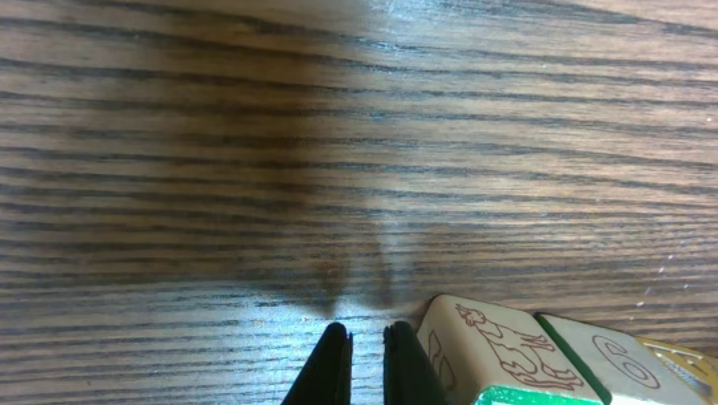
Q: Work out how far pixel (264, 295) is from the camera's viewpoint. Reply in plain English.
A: Looks like 4.0 inches.
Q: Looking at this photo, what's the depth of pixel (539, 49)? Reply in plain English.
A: Somewhere near 3.5 inches.
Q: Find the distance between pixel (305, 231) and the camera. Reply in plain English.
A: It's 3.8 inches away.
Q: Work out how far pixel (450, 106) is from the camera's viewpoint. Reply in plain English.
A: About 3.6 inches.
